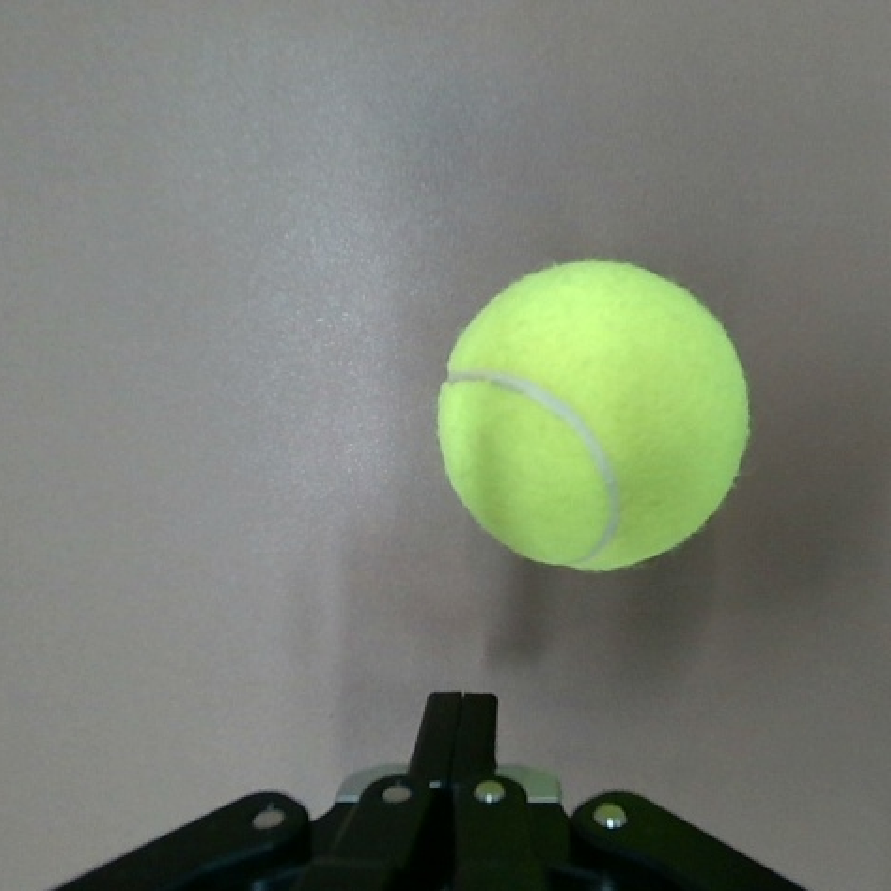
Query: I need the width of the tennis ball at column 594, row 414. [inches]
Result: 2.2in
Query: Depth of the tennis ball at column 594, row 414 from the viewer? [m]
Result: 0.119m
